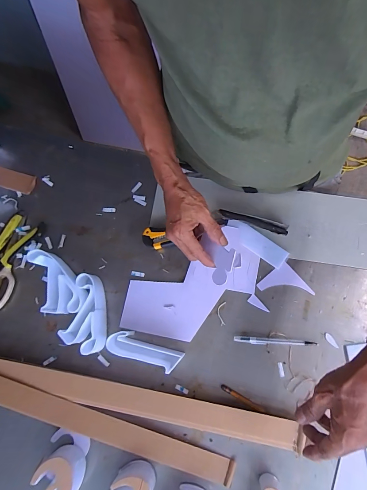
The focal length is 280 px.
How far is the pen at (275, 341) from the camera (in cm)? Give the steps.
Opposite edges: (233, 339), (317, 344)
Physical span parallel to the image plane ≈ 15.3 cm
Apparent span = sqrt((317 - 233)^2 + (344 - 339)^2) = 84 px
Distance = focal length * physical span / apparent span = 280 * 15.3 / 84 = 51.0 cm
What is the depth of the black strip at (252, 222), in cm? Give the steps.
Opposite edges: (216, 213), (287, 230)
Physical span parallel to the image plane ≈ 14.1 cm
Apparent span = sqrt((287 - 216)^2 + (230 - 213)^2) = 73 px
Distance = focal length * physical span / apparent span = 280 * 14.1 / 73 = 54.1 cm
